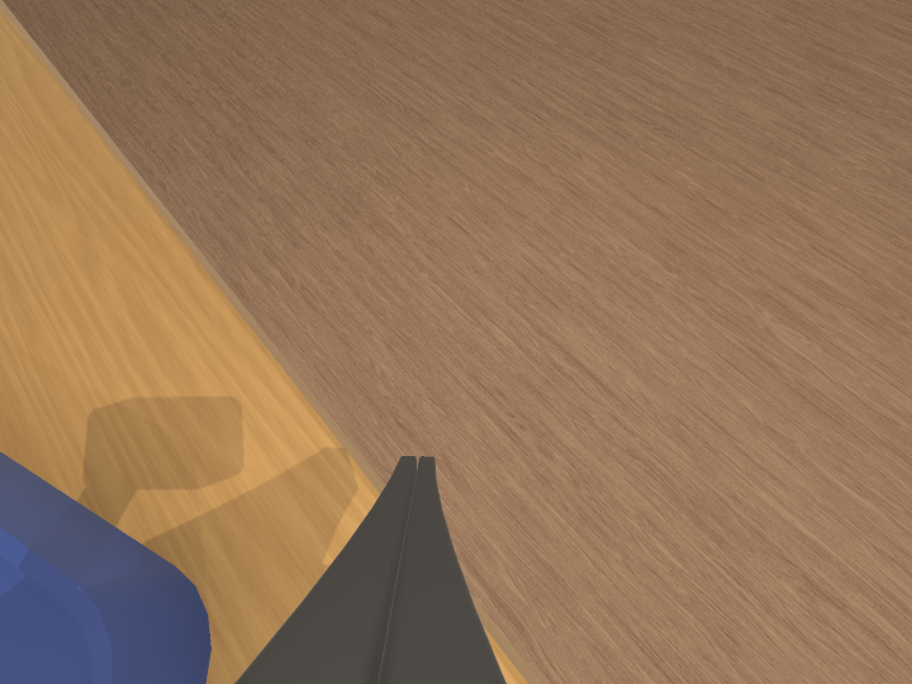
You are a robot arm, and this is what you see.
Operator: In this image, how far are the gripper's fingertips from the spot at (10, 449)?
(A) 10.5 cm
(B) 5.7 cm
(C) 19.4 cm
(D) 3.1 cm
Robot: C
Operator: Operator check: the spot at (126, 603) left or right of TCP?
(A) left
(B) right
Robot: A
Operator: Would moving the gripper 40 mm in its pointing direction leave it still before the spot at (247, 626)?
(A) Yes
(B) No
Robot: B
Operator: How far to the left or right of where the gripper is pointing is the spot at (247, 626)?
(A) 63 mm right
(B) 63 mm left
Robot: B
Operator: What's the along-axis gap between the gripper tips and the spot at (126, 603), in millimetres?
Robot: 6 mm
